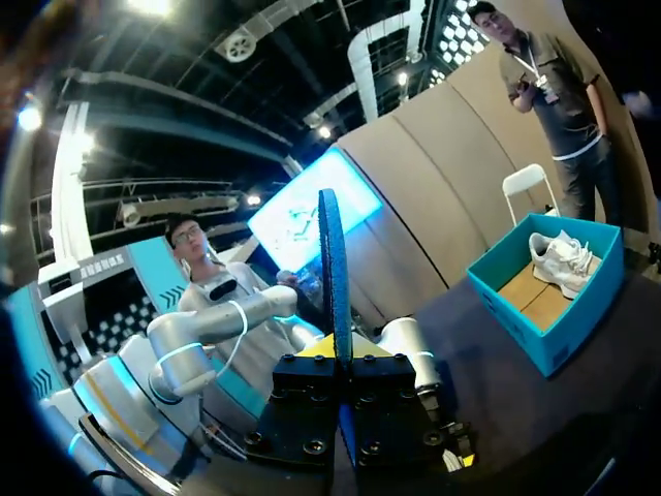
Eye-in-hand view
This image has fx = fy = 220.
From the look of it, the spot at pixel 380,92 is 15.5 ft from the camera.
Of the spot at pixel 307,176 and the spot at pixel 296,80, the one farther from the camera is the spot at pixel 296,80.
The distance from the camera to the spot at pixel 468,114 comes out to 5.3 ft.
